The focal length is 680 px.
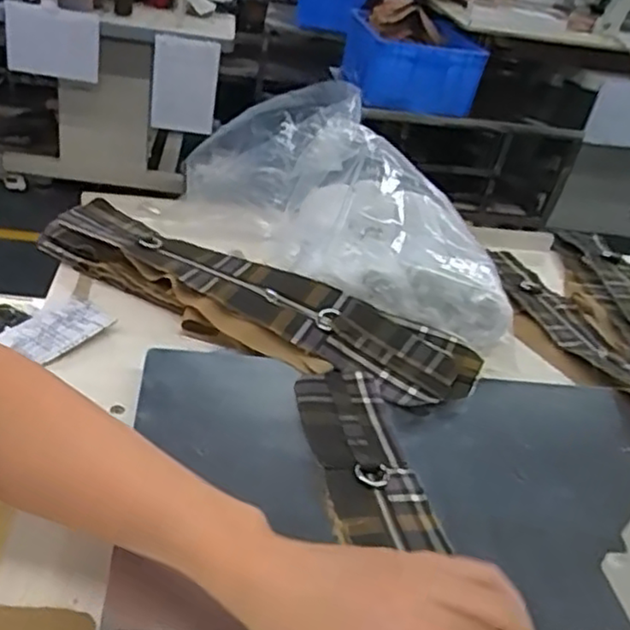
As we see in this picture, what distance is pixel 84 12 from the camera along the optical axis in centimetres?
201.7

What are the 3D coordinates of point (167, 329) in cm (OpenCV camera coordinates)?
(-14.4, 1.5, 64.0)

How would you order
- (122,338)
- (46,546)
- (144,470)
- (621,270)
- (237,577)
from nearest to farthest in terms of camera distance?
1. (237,577)
2. (144,470)
3. (46,546)
4. (122,338)
5. (621,270)

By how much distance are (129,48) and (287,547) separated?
2095mm

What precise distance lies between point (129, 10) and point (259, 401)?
195.4 centimetres

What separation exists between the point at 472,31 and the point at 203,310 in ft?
6.22

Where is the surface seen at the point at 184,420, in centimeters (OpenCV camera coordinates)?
(-9.9, 8.0, 49.7)

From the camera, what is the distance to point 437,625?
308 mm

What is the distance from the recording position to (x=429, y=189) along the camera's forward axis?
0.71 m

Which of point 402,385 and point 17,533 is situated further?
point 402,385

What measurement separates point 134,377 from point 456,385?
0.28m

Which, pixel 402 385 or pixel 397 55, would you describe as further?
pixel 397 55

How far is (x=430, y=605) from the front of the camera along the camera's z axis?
1.029 ft

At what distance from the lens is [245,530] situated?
347mm

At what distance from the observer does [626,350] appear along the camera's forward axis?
73.1 centimetres

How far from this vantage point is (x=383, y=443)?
1.712ft

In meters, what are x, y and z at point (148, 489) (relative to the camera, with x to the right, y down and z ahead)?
(-0.092, 0.096, 0.358)

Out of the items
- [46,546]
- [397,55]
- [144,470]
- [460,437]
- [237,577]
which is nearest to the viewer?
[237,577]

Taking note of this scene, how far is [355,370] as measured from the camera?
1.915ft

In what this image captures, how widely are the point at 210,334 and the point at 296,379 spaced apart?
10.6cm

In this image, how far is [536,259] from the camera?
89.9cm

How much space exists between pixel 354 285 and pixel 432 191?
147mm
